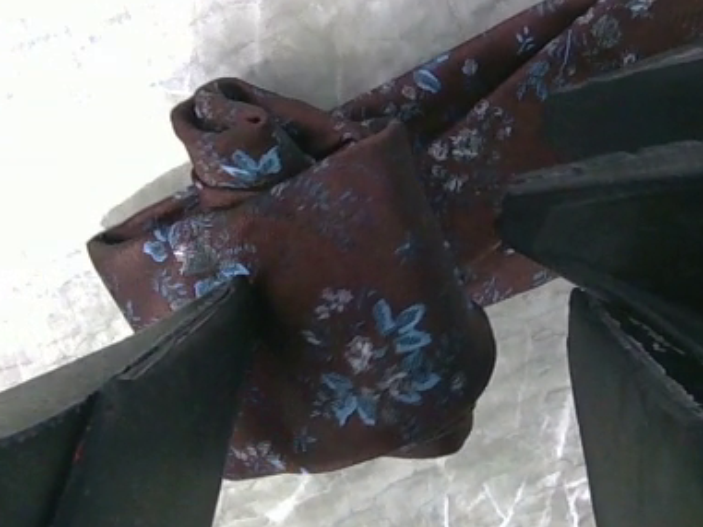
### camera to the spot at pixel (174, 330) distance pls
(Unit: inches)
Close to 4.6 inches.

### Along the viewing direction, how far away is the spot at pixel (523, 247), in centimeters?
It's about 12.0 centimeters away.

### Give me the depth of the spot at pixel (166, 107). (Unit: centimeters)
It's 16.4 centimeters away.

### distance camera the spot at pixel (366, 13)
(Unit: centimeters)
Around 15.6 centimeters.

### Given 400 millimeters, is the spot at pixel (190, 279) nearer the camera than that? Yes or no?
yes

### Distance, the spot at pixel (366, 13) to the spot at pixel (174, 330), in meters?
Best guess: 0.081 meters.

